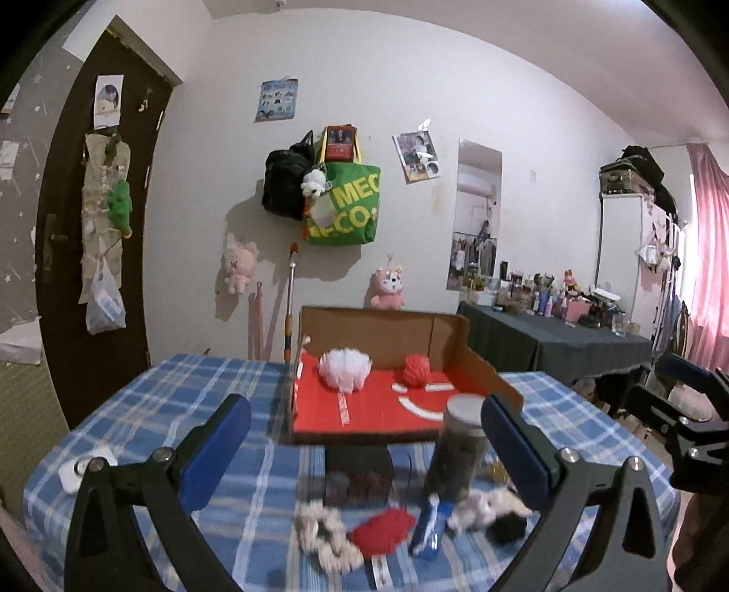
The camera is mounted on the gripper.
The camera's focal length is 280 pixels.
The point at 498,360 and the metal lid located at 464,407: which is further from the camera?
The point at 498,360.

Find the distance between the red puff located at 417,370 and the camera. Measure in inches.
About 21.1in.

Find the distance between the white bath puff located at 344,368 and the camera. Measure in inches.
Roughly 19.4in from the viewpoint.

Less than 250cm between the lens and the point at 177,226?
Yes.

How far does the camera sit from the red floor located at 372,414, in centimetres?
About 43.9cm from the camera.

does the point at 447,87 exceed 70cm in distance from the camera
Yes.

